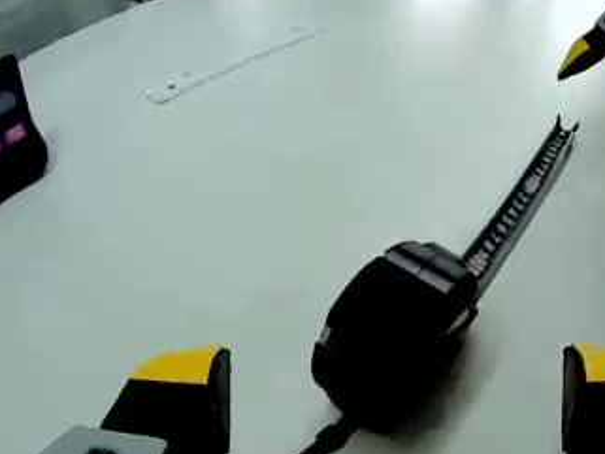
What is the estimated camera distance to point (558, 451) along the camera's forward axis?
0.160m

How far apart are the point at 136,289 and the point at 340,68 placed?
0.369m

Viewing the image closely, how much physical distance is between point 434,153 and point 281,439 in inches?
10.63

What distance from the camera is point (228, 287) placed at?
0.891 ft

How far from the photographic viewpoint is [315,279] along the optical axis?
0.267 meters

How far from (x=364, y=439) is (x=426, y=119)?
0.315 meters

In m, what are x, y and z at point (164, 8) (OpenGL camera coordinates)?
(-0.372, 0.505, -0.840)

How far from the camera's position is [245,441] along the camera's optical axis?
0.647 ft

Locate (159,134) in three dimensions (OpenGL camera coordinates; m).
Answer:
(-0.163, 0.094, -0.416)

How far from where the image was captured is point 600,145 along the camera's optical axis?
1.063ft

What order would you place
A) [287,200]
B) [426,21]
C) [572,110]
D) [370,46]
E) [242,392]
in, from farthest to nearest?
[426,21] > [370,46] > [572,110] > [287,200] > [242,392]

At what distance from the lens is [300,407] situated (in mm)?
208

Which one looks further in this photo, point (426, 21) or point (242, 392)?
point (426, 21)

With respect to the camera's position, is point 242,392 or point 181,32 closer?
point 242,392

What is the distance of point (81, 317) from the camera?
0.866 feet

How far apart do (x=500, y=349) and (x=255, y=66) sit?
461 mm

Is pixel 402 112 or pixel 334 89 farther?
pixel 334 89

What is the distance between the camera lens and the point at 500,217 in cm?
26.3

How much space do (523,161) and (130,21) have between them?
2.910 feet

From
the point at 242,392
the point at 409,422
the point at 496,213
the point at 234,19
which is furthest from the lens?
the point at 234,19

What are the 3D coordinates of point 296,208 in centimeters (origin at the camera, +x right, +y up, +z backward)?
(-0.5, 1.5, -31.6)

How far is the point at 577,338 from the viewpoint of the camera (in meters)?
0.201

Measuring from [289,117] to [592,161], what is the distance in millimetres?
317
